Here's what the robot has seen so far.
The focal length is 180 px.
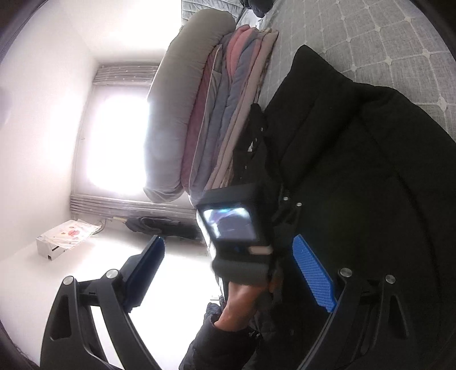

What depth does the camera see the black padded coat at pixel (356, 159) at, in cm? 17.4 centimeters
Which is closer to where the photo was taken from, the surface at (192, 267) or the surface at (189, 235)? the surface at (192, 267)
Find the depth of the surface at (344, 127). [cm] 19.2 centimeters
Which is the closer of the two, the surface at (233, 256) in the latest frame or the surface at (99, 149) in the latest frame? the surface at (233, 256) in the latest frame
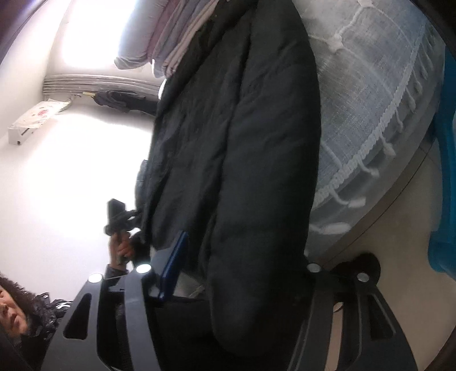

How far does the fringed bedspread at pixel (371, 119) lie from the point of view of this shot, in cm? 5.6 centimeters
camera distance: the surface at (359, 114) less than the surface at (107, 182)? yes
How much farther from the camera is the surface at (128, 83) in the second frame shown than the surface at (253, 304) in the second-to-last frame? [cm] 149.4 centimeters
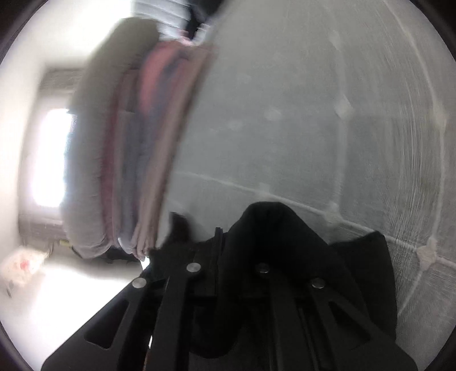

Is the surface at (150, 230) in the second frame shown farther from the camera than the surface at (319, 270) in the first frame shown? yes
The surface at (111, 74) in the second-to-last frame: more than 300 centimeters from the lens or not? no
